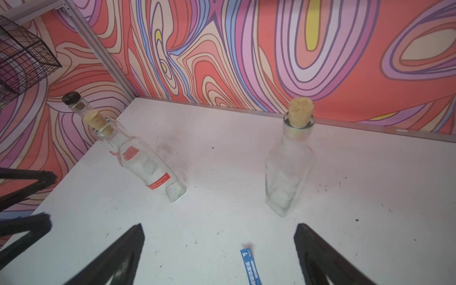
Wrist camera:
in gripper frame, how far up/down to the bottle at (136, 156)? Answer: 0.066 m down.
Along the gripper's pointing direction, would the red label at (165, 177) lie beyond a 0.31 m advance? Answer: No.
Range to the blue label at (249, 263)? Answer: 0.321 m.
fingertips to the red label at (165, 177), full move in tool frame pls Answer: 0.125 m left, 0.139 m down, 0.225 m forward.
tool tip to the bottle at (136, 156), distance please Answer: 0.253 m.
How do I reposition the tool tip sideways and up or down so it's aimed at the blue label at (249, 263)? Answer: 0.058 m right, 0.259 m down.
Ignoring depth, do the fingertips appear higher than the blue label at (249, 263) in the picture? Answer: Yes.
